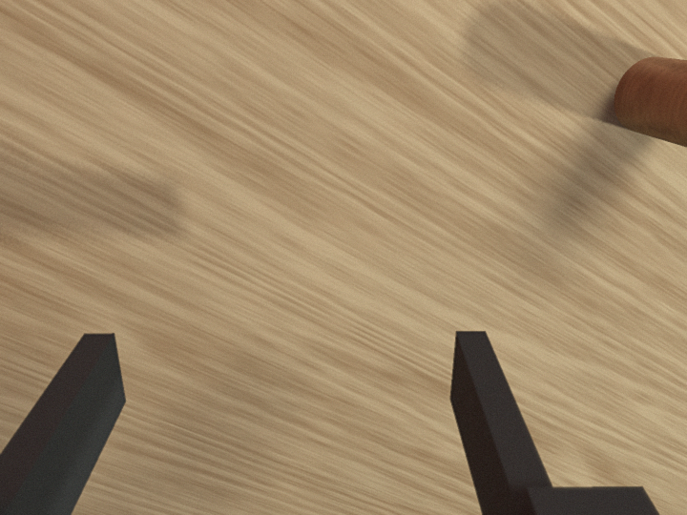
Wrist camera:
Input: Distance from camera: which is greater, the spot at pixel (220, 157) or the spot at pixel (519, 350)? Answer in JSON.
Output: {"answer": "spot at pixel (519, 350)"}
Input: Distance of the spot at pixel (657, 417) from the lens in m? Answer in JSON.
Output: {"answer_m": 0.260}
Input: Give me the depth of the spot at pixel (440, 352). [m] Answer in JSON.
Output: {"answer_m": 0.228}
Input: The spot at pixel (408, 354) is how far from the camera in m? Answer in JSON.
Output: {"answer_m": 0.226}
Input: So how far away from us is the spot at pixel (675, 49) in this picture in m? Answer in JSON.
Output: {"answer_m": 0.202}
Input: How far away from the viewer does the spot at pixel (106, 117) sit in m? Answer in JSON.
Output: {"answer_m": 0.178}
